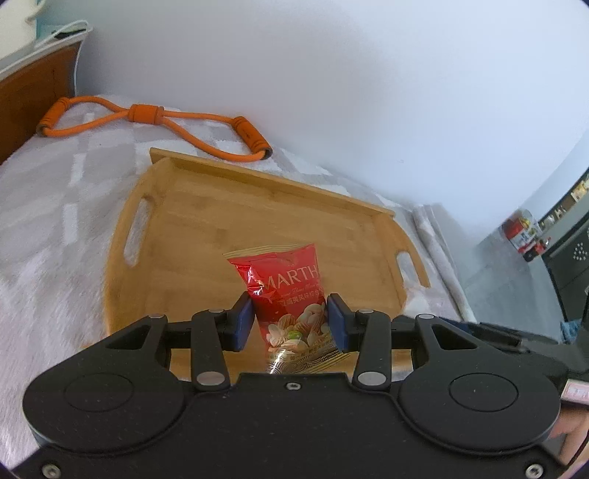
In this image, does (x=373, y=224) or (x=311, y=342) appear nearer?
(x=311, y=342)

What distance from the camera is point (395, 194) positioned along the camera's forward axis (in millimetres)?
556

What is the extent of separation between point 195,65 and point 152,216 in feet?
1.057

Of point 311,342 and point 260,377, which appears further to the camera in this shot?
point 311,342

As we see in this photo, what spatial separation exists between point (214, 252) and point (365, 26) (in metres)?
0.401

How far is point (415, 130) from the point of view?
0.450 metres

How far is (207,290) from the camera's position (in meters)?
0.243

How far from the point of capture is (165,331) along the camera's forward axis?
0.284ft

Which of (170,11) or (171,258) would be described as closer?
(171,258)

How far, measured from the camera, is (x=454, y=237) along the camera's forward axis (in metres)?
0.616

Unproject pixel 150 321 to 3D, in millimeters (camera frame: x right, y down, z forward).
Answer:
(-53, 32, 88)

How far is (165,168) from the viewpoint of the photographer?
29.3 centimetres

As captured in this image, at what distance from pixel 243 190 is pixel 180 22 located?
1.116ft

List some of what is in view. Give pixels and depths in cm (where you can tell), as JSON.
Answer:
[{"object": "red nut packet", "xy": [291, 295], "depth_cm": 14.7}, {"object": "grey fluffy blanket", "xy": [55, 228]}, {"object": "flat wooden tray", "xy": [191, 236], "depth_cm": 27.2}]

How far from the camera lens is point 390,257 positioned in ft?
1.242

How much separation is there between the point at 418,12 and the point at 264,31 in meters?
0.255

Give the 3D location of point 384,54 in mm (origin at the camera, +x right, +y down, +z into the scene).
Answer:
(146, -291, 362)

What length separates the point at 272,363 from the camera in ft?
0.441
